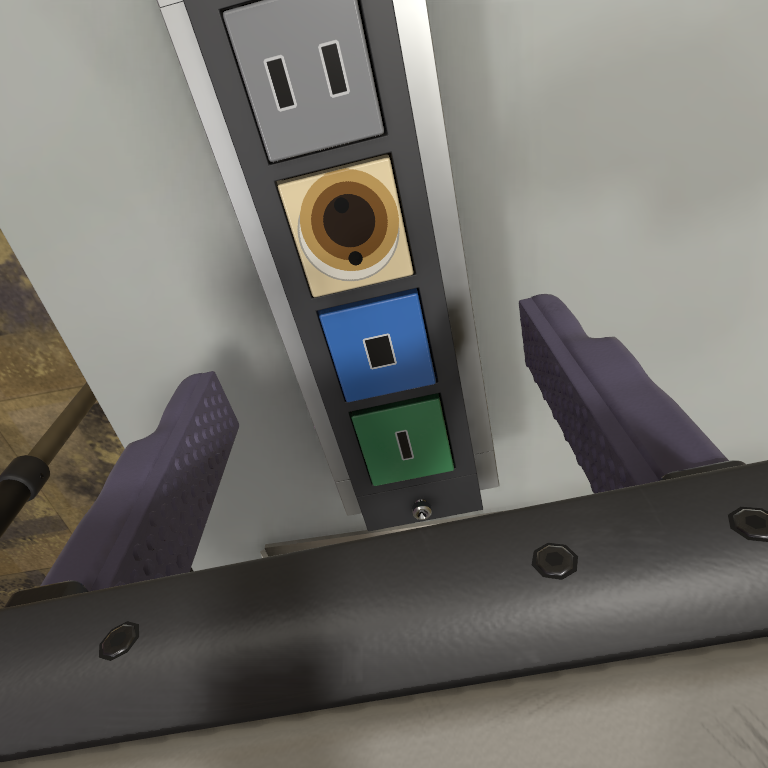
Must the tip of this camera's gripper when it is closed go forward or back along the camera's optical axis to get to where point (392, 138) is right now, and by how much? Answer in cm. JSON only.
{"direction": "forward", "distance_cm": 2.0}

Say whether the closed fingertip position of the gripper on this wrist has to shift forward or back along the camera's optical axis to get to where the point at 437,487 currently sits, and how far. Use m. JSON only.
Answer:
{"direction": "forward", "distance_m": 0.100}

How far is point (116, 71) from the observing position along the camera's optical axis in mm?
202

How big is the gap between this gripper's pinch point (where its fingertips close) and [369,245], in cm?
5.6

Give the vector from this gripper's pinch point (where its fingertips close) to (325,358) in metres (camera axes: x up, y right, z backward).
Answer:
(0.005, -0.020, -0.061)

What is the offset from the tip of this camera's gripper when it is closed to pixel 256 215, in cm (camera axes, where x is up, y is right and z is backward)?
(5.7, -4.3, -4.4)

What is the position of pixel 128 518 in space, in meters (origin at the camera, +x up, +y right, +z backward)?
(-0.026, -0.049, -0.103)

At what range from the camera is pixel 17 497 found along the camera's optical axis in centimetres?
64.7

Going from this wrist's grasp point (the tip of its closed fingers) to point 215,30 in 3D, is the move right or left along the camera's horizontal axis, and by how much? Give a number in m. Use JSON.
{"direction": "left", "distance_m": 0.045}

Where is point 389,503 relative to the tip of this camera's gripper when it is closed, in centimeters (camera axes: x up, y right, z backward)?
(-6.2, 0.6, -10.4)

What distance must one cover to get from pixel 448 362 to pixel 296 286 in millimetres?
67

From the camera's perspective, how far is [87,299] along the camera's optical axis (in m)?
0.249

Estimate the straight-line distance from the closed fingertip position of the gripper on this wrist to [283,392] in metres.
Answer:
0.137

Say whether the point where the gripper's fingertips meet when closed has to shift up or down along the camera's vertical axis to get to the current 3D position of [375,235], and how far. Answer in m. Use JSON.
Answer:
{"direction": "up", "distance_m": 0.046}

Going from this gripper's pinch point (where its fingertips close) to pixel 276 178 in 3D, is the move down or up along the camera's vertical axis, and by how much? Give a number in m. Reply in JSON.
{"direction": "up", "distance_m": 0.063}

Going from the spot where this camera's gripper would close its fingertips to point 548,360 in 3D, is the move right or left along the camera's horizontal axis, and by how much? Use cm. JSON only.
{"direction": "right", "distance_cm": 4.1}

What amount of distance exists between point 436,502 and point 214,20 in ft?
0.674

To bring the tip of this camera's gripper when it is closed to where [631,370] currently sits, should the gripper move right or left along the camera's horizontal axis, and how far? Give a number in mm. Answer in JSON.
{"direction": "right", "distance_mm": 52}

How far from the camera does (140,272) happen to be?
24.3 cm

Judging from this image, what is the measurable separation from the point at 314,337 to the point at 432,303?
0.047 m
